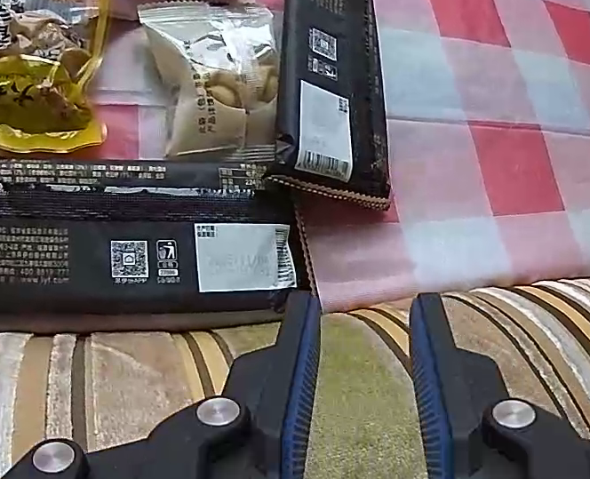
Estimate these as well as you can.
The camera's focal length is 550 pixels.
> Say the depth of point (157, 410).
Somewhere near 14.1 centimeters.
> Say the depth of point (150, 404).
Somewhere near 14.3 centimeters.
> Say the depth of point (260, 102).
Somewhere near 22.2 centimeters.
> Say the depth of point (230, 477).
Somewhere near 7.5 centimeters.
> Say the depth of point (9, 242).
Somewhere near 17.1 centimeters.
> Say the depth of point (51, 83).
Somewhere near 18.7 centimeters.
